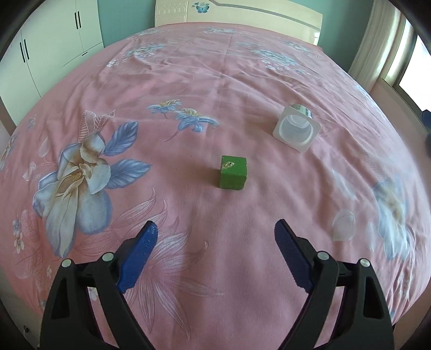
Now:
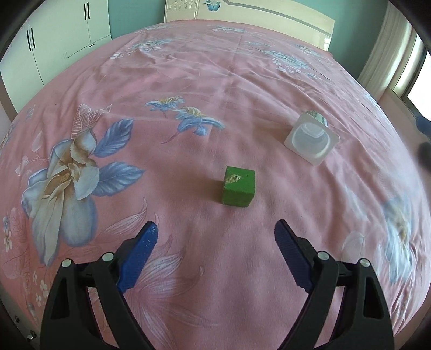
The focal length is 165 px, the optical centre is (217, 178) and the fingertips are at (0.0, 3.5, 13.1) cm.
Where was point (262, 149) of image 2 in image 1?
[253, 140]
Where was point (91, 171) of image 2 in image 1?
[103, 168]
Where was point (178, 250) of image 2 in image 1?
[185, 229]
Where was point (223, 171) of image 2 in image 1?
[220, 160]
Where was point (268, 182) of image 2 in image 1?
[259, 168]
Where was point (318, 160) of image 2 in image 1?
[304, 147]
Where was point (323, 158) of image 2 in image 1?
[308, 146]
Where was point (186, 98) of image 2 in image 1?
[182, 101]
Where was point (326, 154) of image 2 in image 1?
[310, 141]
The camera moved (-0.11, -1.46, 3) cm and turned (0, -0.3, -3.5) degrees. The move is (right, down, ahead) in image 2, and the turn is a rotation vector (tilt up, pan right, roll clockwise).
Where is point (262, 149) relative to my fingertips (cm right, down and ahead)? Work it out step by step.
In image 1: (253, 140)
Lens distortion: small
Corrected for the turn = (253, 140) rotated by (0, 0.3, 3.5) degrees = (256, 142)
Shift in y = 142 − 149 = -7 px, too small to triangulate
Depth by eye ≈ 21.2 cm
Right of the camera ≈ 6.0 cm
Down from the camera ≈ -3.9 cm
Offset = (right, down, depth) − fingertips = (6.0, -3.9, 21.2) − (0.0, 3.5, 13.1) = (6.0, -7.4, 8.1) cm
Between the fingers? no
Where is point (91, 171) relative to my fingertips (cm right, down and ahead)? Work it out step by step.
In image 1: (103, 168)
Lens distortion: too large to triangulate
Depth by eye ≈ 16.4 cm
Right of the camera ≈ -15.9 cm
Down from the camera ≈ -0.9 cm
Offset = (right, down, depth) − fingertips = (-15.9, -0.9, 16.4) − (0.0, 3.5, 13.1) = (-15.9, -4.4, 3.3) cm
Between the fingers? no
